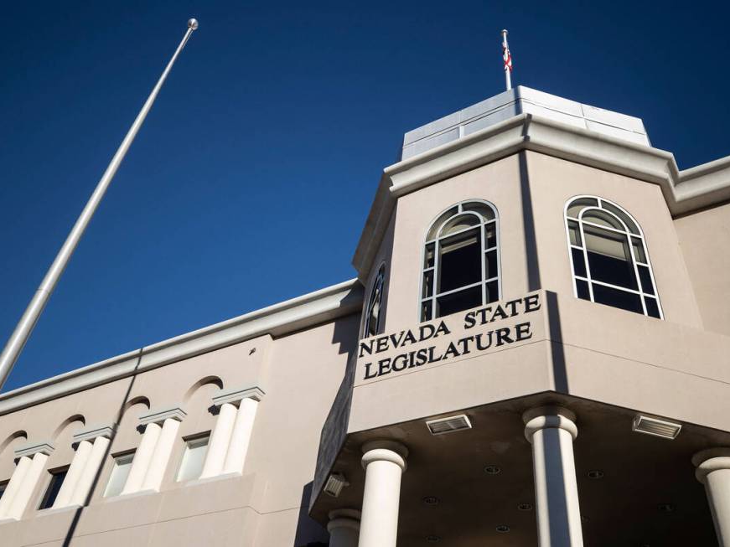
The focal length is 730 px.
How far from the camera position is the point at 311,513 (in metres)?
12.9

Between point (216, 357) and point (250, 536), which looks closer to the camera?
point (250, 536)

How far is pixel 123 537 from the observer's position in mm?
15899

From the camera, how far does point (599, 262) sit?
12.4 m

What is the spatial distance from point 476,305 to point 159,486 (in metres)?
9.02

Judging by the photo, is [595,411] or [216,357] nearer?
[595,411]

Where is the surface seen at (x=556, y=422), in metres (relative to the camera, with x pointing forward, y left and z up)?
(9.54, -2.52, -1.96)

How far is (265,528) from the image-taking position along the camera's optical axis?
1458cm

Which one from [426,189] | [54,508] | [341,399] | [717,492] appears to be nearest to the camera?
[717,492]

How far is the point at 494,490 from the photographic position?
11.5m

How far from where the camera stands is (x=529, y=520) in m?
12.2

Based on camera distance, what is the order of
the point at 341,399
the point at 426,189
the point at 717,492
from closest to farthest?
1. the point at 717,492
2. the point at 341,399
3. the point at 426,189

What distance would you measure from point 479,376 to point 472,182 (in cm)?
510

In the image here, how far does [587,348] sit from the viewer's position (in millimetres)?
10071

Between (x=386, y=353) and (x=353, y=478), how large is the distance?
2197 millimetres

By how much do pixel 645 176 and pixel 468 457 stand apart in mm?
6770

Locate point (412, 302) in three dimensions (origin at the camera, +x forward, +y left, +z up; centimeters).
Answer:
(1272, -83, -51)

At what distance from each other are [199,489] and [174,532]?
0.96 metres

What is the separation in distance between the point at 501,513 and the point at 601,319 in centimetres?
387

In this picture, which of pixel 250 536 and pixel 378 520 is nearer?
pixel 378 520

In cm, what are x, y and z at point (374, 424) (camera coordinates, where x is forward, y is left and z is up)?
(1068, -14, -221)

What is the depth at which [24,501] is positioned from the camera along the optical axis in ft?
62.0

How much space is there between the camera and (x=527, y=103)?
49.5 feet
